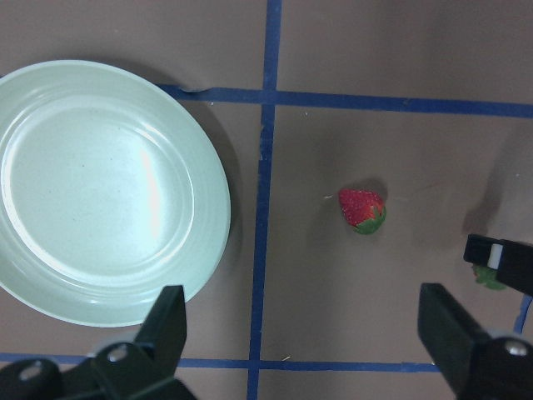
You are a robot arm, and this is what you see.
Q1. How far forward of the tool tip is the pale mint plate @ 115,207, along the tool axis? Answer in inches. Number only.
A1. 5.3

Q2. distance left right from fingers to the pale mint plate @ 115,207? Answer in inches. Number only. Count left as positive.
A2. 5.3

